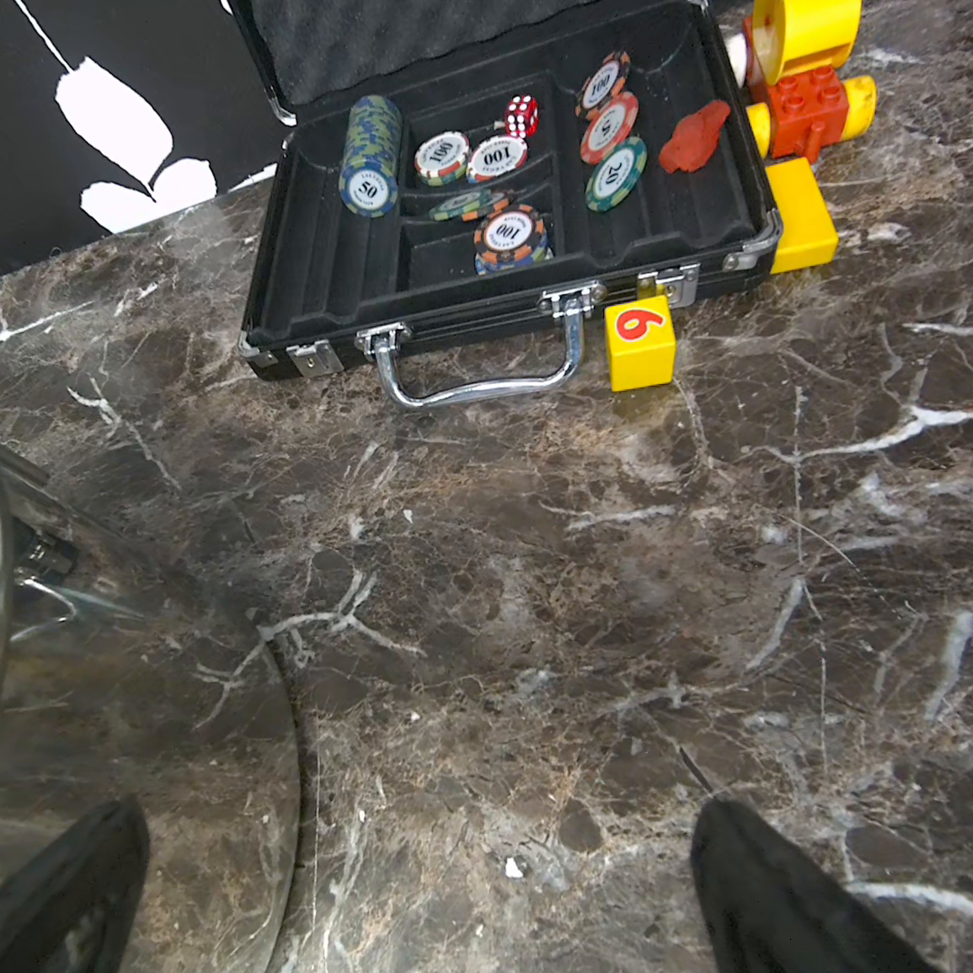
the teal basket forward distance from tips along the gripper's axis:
No teal basket in this image.
the yellow numbered block at pixel (641, 344) side-to-side offset relative to the gripper:
Right 101 millimeters.
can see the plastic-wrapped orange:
False.
